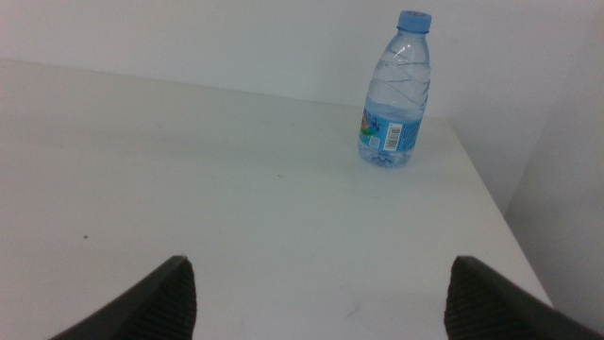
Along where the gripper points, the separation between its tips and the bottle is 34.7 centimeters.
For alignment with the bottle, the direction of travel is right.
